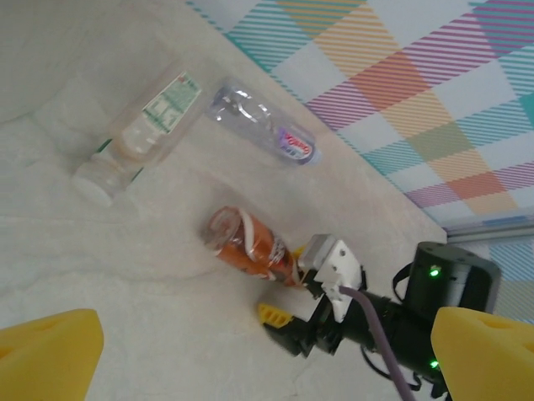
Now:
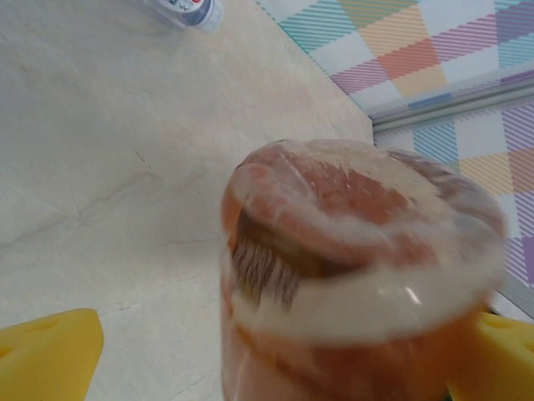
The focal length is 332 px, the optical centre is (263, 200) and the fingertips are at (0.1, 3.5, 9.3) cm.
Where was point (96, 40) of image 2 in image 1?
[247, 172]
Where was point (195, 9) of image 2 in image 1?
[305, 157]
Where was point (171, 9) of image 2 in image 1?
[290, 157]
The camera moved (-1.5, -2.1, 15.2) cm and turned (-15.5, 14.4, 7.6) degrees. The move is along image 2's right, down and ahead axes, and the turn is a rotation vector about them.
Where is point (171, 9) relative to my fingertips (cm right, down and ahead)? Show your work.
Match in image 1: (290, 157)
Lens distortion: small
Without the rotation = (290, 157) rotated by (15.5, -14.4, -7.6) degrees = (192, 61)
Parallax in y = 61 - 9 = 52 px
Pixels from centre = 61 - 200 = -139 px
Depth = (focal length * move down - pixels from centre * move ahead) / parallax = (332 * (-2.1) - (-139) * 15.2) / 52 = (-697.2 - (-2112.8)) / 52 = 1415.6 / 52 = 27.2 cm
Right of the camera ≈ -7.6 cm
Down from the camera ≈ -15.9 cm
From the fingertips = (right, down, depth) - fingertips = (-7.6, -15.9, 27.2) - (0.1, 3.5, 9.3) = (-7.7, -19.4, 17.9) cm
Between the fingers? no
